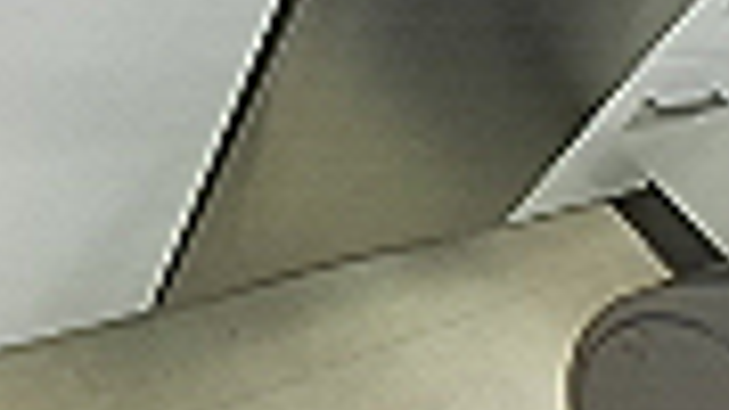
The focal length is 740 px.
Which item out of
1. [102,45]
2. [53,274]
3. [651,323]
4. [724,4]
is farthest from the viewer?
[724,4]

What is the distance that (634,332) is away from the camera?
1.181 feet

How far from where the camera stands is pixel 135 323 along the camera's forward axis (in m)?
0.94

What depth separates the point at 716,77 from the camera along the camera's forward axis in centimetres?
124.0

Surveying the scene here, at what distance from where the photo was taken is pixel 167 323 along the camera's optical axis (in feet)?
3.13

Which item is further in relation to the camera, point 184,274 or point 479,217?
point 479,217

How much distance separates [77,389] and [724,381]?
721 mm

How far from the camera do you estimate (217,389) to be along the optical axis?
92.3 centimetres

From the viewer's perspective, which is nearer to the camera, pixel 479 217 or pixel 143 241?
pixel 143 241

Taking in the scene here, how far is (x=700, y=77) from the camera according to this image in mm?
1196

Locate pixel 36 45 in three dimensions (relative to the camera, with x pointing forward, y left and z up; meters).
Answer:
(0.500, 0.216, 0.106)

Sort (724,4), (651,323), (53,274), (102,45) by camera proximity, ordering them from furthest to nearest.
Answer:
(724,4)
(53,274)
(102,45)
(651,323)

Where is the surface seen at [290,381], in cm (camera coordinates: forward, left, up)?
(97.6, 9.5, -22.7)

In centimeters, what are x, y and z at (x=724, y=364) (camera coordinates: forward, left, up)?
(32.6, -15.9, -7.1)

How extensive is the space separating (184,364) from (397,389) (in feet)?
0.97

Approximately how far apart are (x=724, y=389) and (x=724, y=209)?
126.2 centimetres

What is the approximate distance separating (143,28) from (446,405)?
0.72 meters

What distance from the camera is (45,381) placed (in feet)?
2.76

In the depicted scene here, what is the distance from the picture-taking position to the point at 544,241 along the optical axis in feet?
4.71

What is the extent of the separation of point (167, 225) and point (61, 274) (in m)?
0.11

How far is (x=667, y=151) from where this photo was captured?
143.6cm

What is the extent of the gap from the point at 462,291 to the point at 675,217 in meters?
0.58
